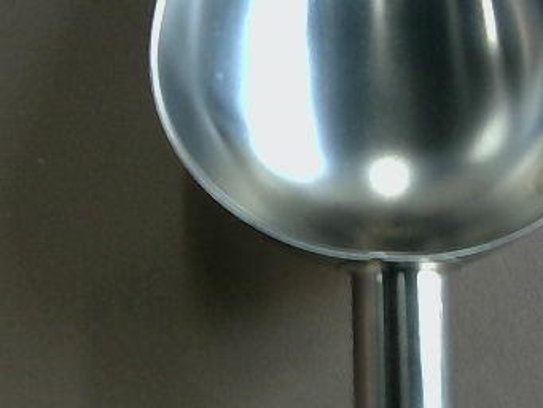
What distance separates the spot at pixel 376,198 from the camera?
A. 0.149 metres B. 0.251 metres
A.

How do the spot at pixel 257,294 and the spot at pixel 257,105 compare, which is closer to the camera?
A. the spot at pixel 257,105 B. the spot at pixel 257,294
A.

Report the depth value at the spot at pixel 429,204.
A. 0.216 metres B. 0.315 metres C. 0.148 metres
C.

